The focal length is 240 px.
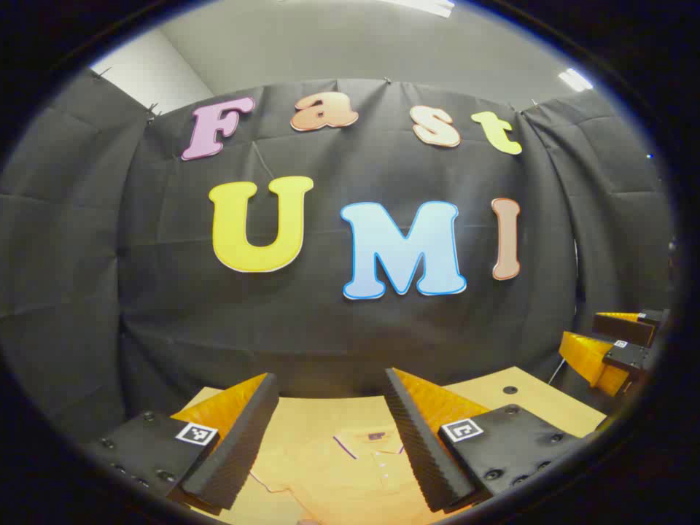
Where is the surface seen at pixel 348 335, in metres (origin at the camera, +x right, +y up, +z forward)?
(-0.003, -0.264, 0.707)

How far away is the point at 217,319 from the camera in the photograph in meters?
0.685

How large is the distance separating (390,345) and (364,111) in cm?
109.5

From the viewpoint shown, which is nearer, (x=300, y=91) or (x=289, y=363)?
(x=289, y=363)

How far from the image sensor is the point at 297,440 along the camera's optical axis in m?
0.433

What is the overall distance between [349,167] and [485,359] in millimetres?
988

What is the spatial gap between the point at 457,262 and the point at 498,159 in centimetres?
60.9

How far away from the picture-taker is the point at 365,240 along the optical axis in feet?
2.420

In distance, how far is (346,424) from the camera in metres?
0.525

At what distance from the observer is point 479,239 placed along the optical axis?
0.746m

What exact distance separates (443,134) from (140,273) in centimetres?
146.4

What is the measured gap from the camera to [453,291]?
0.723 m

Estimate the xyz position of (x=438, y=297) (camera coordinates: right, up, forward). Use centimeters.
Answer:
(29.3, -12.7, 72.2)

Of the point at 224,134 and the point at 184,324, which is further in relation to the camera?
the point at 224,134

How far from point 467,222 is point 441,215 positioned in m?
0.105

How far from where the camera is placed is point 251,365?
67.8cm

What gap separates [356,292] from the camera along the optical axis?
0.715 m

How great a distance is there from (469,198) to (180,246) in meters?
1.102

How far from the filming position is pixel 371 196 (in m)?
0.795

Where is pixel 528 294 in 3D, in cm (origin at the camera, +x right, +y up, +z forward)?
(74.6, -14.1, 75.3)

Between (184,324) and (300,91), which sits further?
(300,91)
